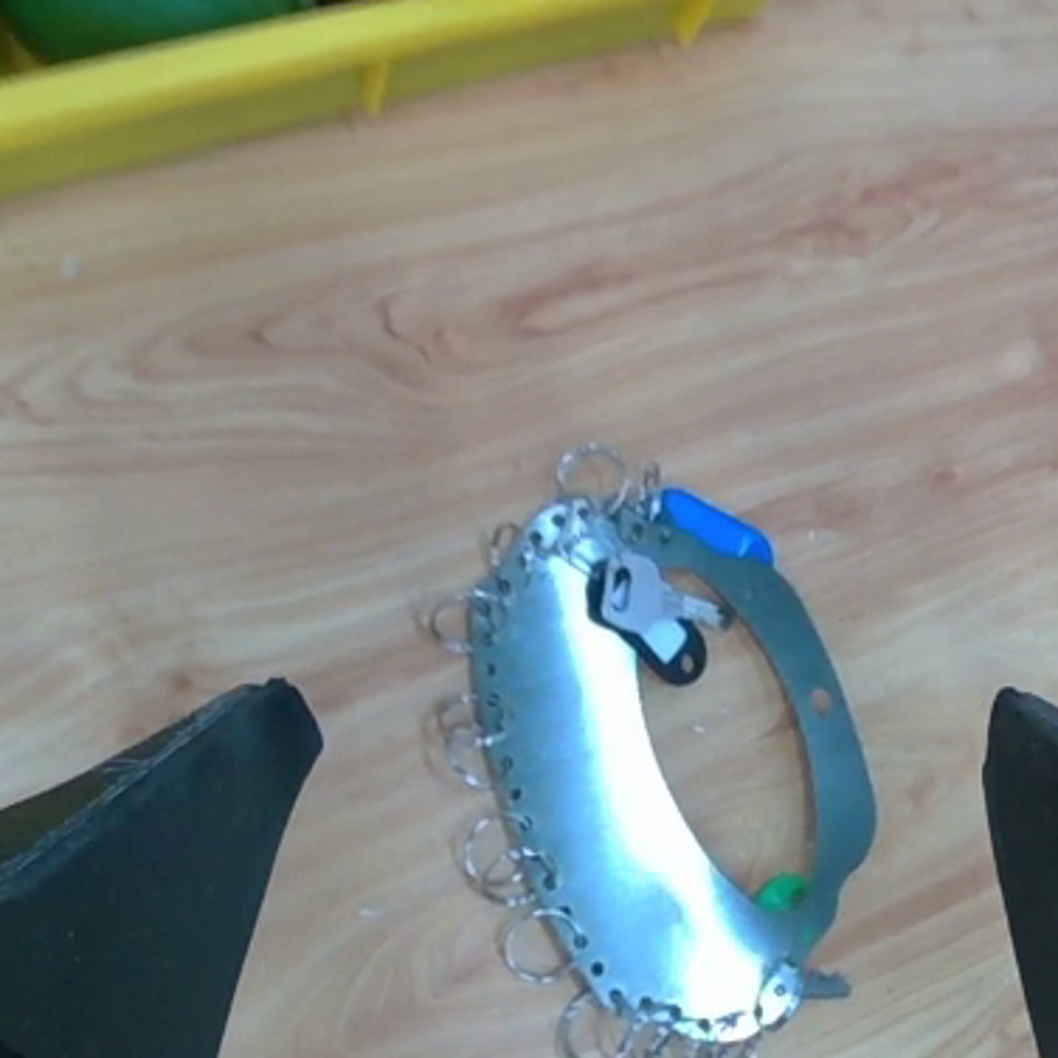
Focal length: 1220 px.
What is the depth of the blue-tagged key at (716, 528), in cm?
41.3
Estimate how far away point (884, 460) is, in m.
0.446
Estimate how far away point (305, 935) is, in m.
0.341
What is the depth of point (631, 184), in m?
0.435
